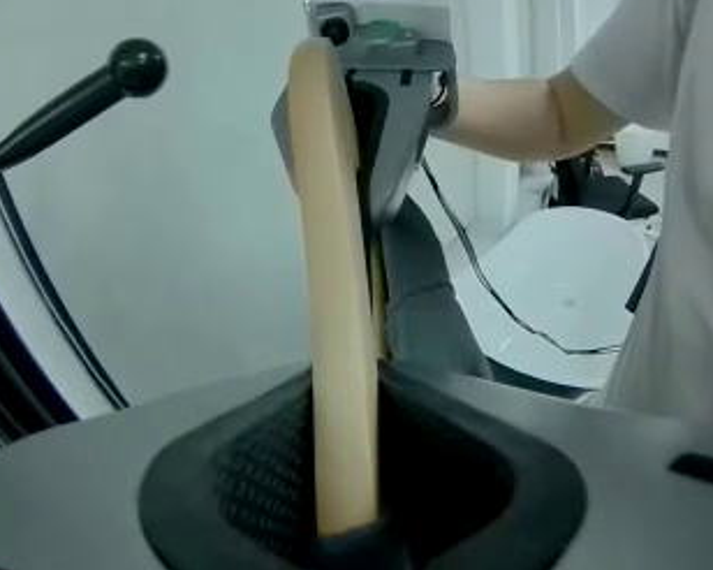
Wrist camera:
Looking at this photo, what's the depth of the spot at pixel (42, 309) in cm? 51.1 centimeters.
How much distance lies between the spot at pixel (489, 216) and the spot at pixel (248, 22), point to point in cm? 138.4 centimeters.
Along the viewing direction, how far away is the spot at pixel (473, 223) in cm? 167.1 centimeters.
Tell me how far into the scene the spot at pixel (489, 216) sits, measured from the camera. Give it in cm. 161.7 centimeters.
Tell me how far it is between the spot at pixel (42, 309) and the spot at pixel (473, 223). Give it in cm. 166.6 centimeters.
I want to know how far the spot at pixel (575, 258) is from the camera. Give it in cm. 151.5 centimeters.
